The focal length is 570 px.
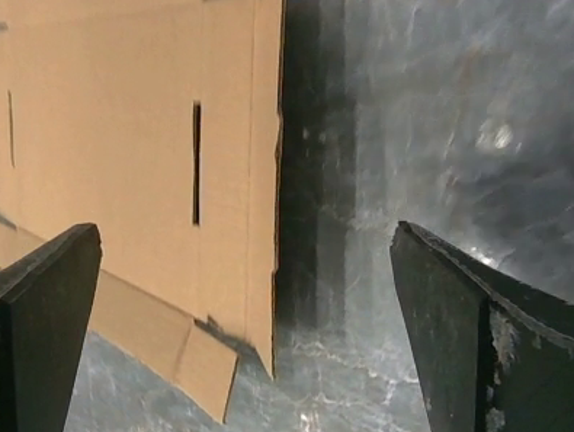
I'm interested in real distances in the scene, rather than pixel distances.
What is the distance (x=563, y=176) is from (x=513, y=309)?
0.060 meters

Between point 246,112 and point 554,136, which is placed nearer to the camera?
point 554,136

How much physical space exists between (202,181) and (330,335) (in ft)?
0.265

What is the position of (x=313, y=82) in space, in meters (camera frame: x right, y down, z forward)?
(0.008, -0.044, 0.184)

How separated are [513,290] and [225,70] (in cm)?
14.3

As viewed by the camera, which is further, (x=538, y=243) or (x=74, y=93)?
(x=74, y=93)

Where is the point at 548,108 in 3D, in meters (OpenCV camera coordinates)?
(0.062, -0.026, 0.138)

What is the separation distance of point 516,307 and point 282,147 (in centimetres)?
11.9

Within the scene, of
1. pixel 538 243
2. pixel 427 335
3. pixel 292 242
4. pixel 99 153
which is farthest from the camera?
pixel 99 153

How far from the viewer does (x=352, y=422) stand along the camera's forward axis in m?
0.203

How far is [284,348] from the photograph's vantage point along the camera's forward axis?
219 millimetres

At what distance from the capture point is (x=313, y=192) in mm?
194

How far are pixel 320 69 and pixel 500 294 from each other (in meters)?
0.105

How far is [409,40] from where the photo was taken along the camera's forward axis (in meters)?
0.158

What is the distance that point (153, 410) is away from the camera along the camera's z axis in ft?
0.979

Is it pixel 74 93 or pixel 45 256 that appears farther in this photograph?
pixel 74 93

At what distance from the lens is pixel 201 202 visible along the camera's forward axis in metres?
0.237

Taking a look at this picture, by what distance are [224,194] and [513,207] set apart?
0.113 metres

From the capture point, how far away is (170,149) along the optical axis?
0.245m

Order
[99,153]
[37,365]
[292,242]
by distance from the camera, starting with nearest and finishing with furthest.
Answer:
[37,365]
[292,242]
[99,153]

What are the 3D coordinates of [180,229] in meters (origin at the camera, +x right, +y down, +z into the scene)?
(-0.047, 0.006, 0.251)

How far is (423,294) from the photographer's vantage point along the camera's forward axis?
127 millimetres

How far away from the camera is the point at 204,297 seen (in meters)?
0.248
